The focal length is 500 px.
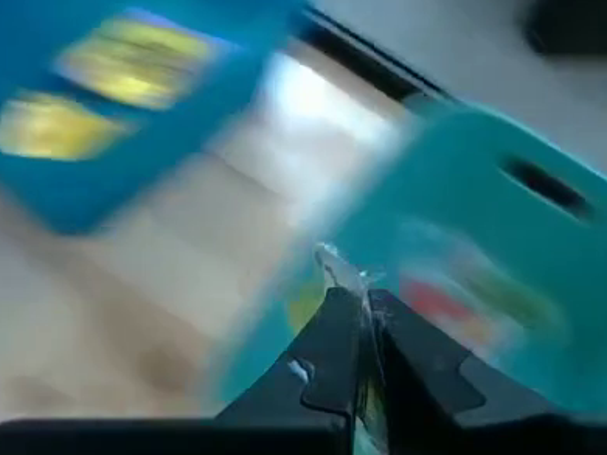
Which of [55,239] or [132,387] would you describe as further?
[55,239]

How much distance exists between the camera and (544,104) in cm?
189.8

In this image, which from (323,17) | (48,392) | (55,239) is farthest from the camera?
(323,17)

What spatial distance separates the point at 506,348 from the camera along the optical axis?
25.0cm

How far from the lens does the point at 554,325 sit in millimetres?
261

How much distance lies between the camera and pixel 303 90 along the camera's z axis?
0.342 metres

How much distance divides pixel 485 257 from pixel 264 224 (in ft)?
0.407

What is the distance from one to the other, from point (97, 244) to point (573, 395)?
23.8 cm

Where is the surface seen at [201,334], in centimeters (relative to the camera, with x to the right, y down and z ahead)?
(-4.7, 4.9, 23.2)

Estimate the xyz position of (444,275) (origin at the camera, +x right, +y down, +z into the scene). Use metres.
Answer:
(0.076, 0.026, 0.268)

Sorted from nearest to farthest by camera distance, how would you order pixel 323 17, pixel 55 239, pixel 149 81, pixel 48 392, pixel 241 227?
pixel 48 392
pixel 55 239
pixel 241 227
pixel 149 81
pixel 323 17

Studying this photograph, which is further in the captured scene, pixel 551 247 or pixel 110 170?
pixel 551 247

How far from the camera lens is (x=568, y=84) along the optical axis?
6.598ft

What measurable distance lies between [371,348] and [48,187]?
0.163 metres

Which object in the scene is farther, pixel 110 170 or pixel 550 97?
pixel 550 97

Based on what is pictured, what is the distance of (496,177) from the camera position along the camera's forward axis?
0.257 metres

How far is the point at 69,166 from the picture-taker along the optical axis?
0.640ft

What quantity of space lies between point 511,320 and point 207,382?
156mm

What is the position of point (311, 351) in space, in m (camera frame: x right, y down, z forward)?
(0.001, 0.018, 0.074)

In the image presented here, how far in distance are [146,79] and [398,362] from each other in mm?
274

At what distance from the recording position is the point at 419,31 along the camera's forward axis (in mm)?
1990

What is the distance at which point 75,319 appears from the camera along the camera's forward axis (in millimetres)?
225
